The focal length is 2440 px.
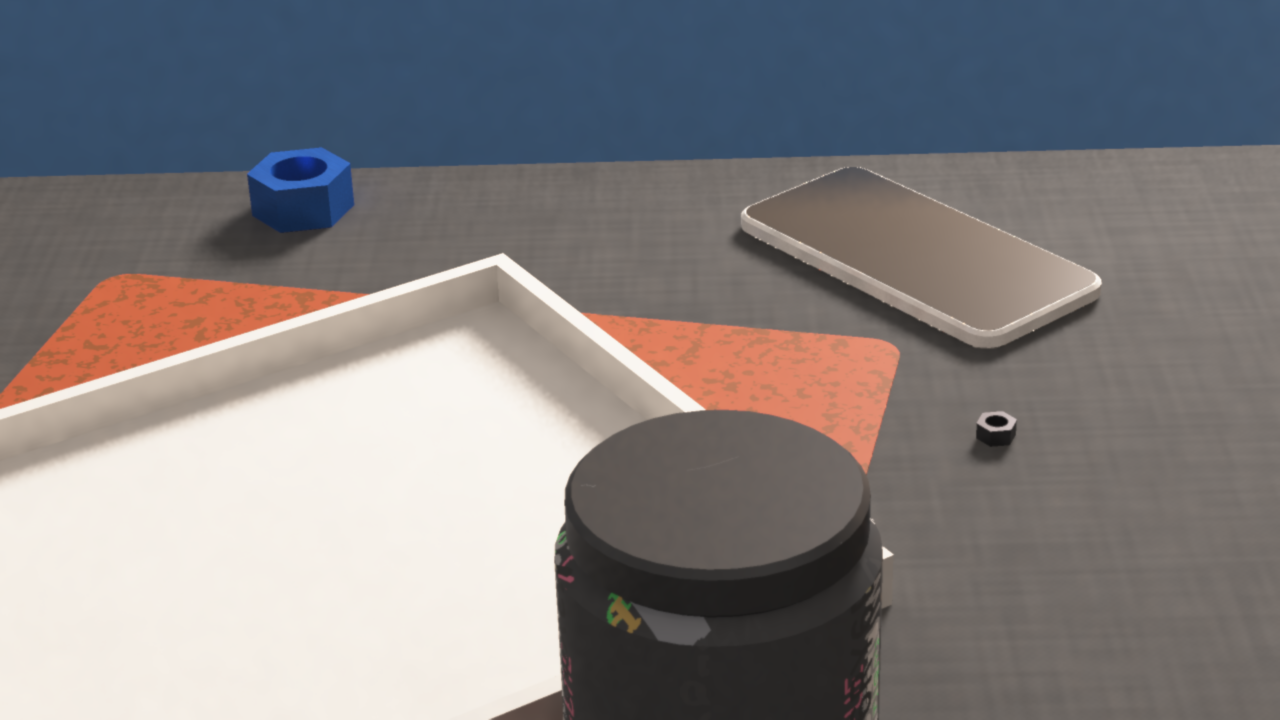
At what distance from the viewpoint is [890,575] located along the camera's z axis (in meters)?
0.790

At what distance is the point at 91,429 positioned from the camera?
2.951 ft

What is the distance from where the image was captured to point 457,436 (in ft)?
2.916

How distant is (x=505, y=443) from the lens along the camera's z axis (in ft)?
2.899

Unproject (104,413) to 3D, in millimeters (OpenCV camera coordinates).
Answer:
(-198, 20, 900)

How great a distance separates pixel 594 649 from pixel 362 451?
26.2cm

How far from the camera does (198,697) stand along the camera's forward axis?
76.0cm

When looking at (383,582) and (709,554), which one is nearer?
(709,554)

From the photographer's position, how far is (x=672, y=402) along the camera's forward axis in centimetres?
87.3

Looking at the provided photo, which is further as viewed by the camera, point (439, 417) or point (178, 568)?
point (439, 417)

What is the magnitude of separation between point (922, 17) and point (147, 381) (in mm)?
604

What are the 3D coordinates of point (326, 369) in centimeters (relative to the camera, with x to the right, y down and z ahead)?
(-12.0, 0.4, 93.4)

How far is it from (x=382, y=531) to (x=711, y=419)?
7.79 inches

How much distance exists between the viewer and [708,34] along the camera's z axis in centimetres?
136.7

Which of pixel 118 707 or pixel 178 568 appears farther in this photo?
pixel 178 568

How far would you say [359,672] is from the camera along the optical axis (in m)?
0.768

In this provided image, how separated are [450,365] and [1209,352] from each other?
0.952 ft
